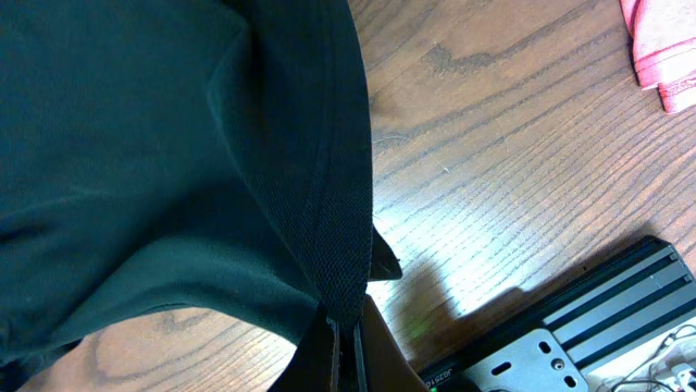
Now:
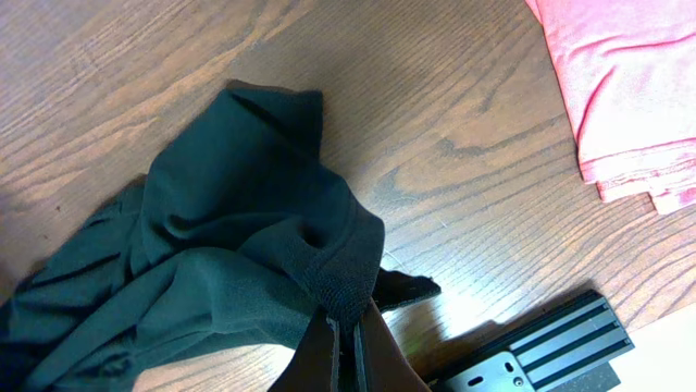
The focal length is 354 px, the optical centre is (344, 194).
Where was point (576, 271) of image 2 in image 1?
[629, 213]
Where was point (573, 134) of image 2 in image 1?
[625, 18]
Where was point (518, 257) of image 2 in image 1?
[548, 202]
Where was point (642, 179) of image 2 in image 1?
out of view
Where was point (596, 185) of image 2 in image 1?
[658, 90]
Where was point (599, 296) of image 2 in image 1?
[664, 244]
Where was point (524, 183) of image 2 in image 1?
[554, 99]
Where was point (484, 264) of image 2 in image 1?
[503, 216]
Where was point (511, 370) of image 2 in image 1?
[548, 351]
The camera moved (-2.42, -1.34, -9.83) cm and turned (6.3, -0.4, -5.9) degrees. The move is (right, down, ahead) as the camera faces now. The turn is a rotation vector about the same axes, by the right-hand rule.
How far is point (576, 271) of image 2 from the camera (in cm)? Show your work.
Match in image 1: (629, 213)
Lens distortion: small
Without the rotation = (629, 213) rotated by (-6.3, 0.4, 5.9) degrees = (632, 283)
Parallax in x = 632 - 576 = 56 px
Pixels from centre = 632 - 344 = 288 px
Depth = (focal length * move right - pixels from centre * move ahead) / parallax = (354 * (-2.42) - 288 * (-9.83)) / 56 = (-856.68 - (-2831.04)) / 56 = 1974.36 / 56 = 35.3 cm
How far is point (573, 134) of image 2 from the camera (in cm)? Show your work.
Match in image 1: (625, 18)
Lens distortion: small
Without the rotation = (625, 18) rotated by (-6.3, 0.4, 5.9) degrees = (631, 92)
Parallax in x = 631 - 573 = 58 px
Pixels from centre = 631 - 344 = 287 px
Depth = (focal length * move right - pixels from centre * move ahead) / parallax = (354 * (-2.42) - 287 * (-9.83)) / 58 = (-856.68 - (-2821.21)) / 58 = 1964.53 / 58 = 33.9 cm
